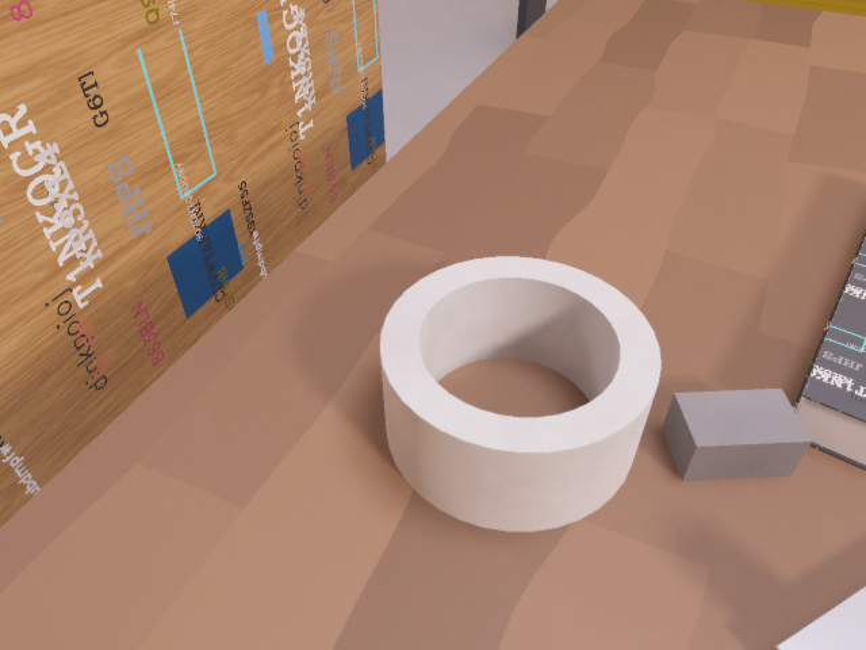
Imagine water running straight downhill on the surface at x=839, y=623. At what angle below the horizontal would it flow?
0 deg.
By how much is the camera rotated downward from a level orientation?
43 deg.
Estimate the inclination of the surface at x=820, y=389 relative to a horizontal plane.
0 deg.
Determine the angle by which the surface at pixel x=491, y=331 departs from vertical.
0 deg.
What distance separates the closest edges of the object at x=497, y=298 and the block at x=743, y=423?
12 millimetres.
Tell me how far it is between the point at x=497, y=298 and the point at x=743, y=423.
109 millimetres.
